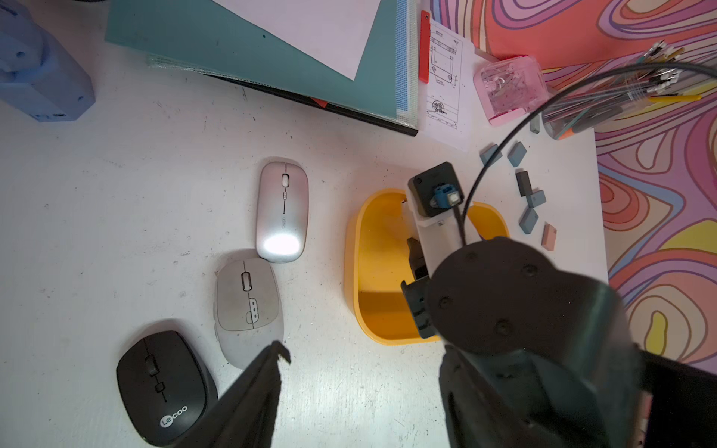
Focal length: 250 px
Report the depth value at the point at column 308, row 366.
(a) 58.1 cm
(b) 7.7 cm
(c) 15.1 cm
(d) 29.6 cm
(d) 29.6 cm

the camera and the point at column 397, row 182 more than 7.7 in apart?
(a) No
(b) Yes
(b) Yes

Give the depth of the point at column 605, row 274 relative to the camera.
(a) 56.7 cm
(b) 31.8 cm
(a) 56.7 cm

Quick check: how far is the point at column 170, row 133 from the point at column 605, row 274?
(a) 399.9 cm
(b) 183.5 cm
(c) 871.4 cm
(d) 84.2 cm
(d) 84.2 cm

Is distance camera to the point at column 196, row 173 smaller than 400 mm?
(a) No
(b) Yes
(b) Yes

